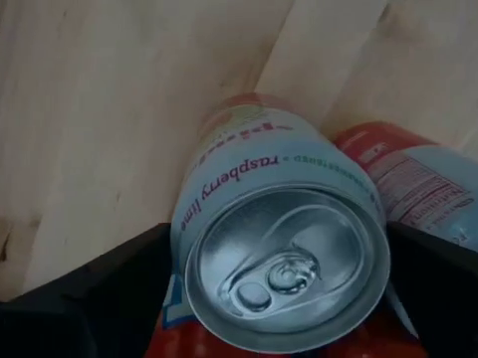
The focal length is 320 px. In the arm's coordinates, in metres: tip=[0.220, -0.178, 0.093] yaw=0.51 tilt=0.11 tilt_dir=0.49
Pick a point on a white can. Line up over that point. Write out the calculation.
White can: pixel (279, 239)
Where the gripper would land: (274, 239)
Offset right in the image ≈ -0.003 m
Offset up in the image ≈ 0.010 m
Image right, in the arm's axes = (cos(yaw), sin(yaw)) = (cos(0.51), sin(0.51)) = (0.873, 0.488)
Image up, in the arm's axes = (-sin(yaw), cos(yaw)) = (-0.488, 0.873)
Move = offset right × image right + offset up × image up = -0.003 × (0.873, 0.488) + 0.010 × (-0.488, 0.873) = (-0.007, 0.007) m
Target = tip + move = (0.220, -0.178) + (-0.007, 0.007) = (0.213, -0.171) m
Length of the move = √((-0.007)² + 0.007²) = 0.010 m
Lined up before moving (within 0.02 m)? 0.010 < 0.02, so yes
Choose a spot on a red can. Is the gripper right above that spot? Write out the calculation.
Red can: pixel (423, 189)
Where the gripper would land: (274, 239)
Offset right in the image ≈ 0.055 m
Offset up in the image ≈ 0.014 m
Image right, in the arm's axes = (cos(yaw), sin(yaw)) = (cos(0.51), sin(0.51)) = (0.873, 0.488)
Image up, in the arm's axes = (-sin(yaw), cos(yaw)) = (-0.488, 0.873)
Move = offset right × image right + offset up × image up = 0.055 × (0.873, 0.488) + 0.014 × (-0.488, 0.873) = (0.041, 0.039) m
Target = tip + move = (0.220, -0.178) + (0.041, 0.039) = (0.261, -0.139) m
Length of the move = √(0.041² + 0.039²) = 0.057 m
Lined up (within 0.02 m)? 0.057 ≥ 0.02, so no
